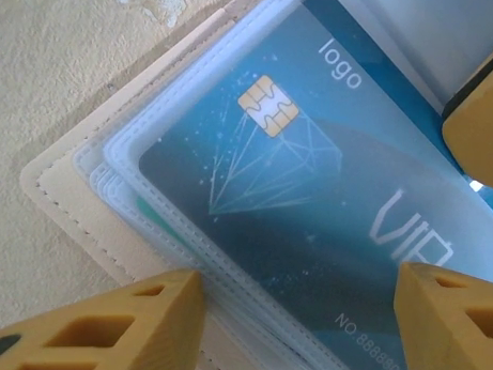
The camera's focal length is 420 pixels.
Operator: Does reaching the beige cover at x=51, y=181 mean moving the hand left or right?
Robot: left
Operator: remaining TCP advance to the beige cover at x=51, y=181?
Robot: 11 millimetres
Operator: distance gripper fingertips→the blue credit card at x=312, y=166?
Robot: 27 millimetres
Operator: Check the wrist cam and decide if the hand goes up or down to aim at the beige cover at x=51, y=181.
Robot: up
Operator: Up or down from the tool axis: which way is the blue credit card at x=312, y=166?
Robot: up
